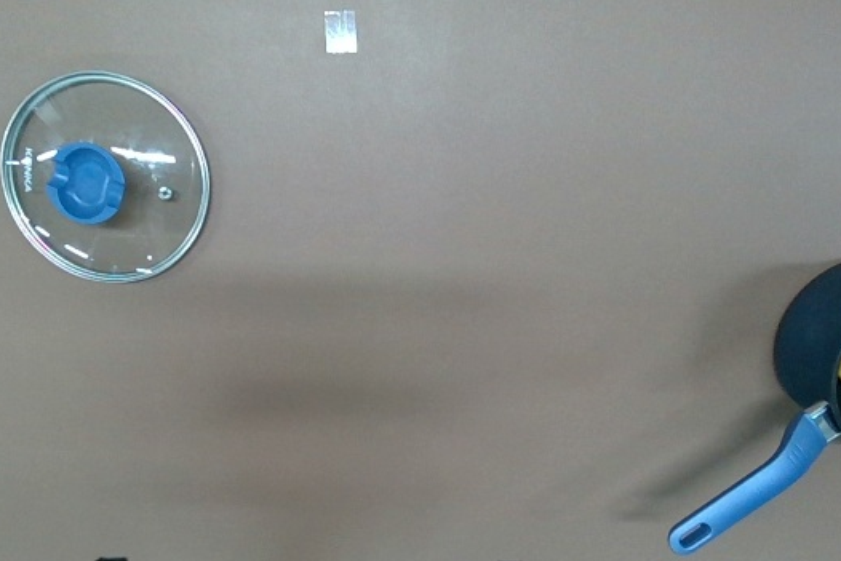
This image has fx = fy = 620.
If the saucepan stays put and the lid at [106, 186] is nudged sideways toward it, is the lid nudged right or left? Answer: right
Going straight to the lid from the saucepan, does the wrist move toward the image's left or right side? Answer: left
